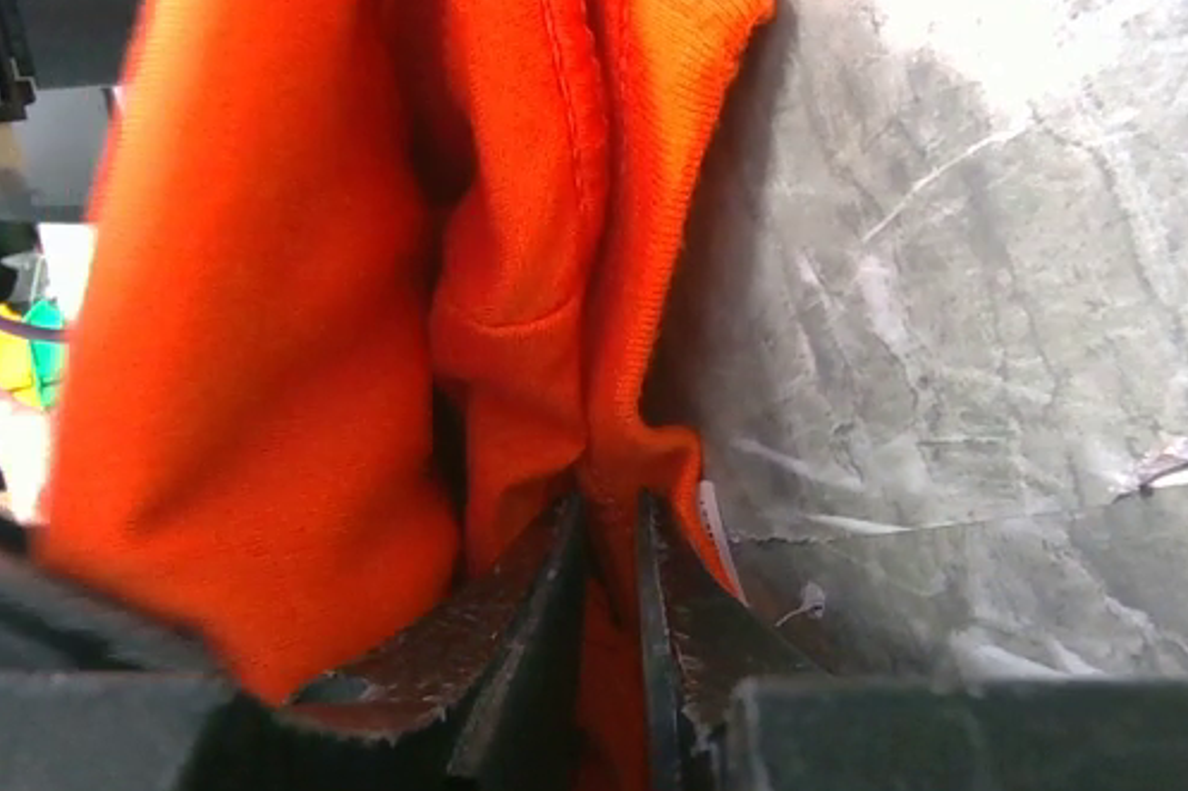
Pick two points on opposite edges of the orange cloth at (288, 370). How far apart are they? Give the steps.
Actual size ≈ 6.5 cm
Opposite edges: (75, 349), (638, 405)
Apparent size = √((638 - 75)² + (405 - 349)²) = 566 px
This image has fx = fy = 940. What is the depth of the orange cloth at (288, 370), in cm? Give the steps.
Depth = focal length · actual size / apparent size = 940 · 6.5 / 566 = 10.8 cm
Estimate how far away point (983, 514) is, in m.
0.095
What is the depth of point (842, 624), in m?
0.119
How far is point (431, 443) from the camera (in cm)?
13.1
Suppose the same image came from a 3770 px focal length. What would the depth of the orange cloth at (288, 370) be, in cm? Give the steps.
Depth = focal length · actual size / apparent size = 3770 · 6.5 / 566 = 43.3 cm
